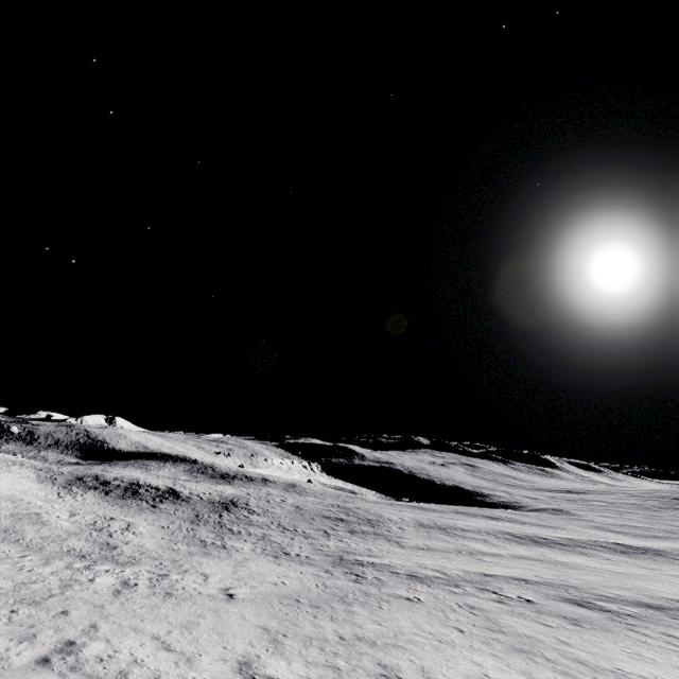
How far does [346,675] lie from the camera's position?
28.0ft

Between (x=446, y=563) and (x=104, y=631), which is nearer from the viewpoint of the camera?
(x=104, y=631)

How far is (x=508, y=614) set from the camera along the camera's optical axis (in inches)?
567

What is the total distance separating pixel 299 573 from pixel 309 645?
1135 centimetres

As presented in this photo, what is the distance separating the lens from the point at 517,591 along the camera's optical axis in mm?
18547

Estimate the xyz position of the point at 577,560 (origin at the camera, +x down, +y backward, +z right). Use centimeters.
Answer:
(2244, -3444, 2416)

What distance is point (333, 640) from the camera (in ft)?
35.2

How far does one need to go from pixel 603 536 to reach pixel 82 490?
9322 cm

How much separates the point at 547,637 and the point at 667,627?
6.51m

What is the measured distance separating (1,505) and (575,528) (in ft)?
327

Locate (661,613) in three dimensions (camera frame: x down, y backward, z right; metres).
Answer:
(12.88, -15.95, 15.12)

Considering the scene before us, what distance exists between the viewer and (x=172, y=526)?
3331cm

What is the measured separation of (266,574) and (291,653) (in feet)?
38.1

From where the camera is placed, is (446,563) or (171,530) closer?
(446,563)

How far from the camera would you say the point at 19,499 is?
3378 cm

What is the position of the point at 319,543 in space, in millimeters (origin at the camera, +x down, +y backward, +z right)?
(19118, -31781, -1837)

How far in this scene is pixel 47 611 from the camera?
11.2 m

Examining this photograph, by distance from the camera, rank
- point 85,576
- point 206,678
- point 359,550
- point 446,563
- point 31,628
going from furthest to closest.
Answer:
point 359,550, point 446,563, point 85,576, point 31,628, point 206,678

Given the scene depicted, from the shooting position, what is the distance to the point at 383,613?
13.6 metres

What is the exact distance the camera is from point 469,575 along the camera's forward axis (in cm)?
2217

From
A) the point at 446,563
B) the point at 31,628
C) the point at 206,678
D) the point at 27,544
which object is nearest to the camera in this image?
the point at 206,678

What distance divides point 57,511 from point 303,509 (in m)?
28.6

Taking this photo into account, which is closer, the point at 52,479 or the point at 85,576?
the point at 85,576
